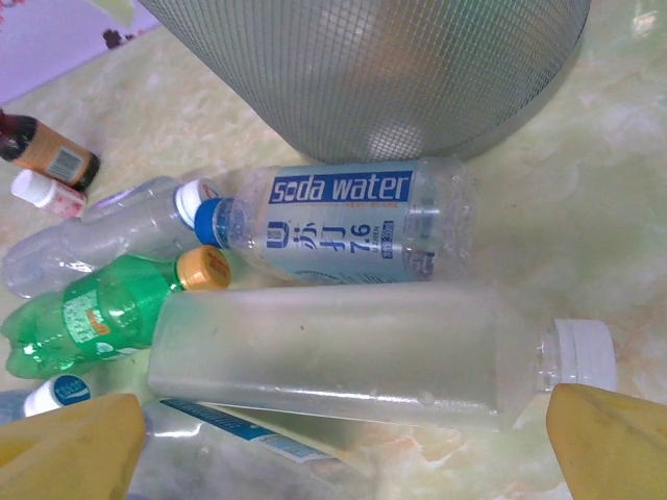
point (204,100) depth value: 36 centimetres
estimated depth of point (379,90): 18 centimetres
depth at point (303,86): 18 centimetres
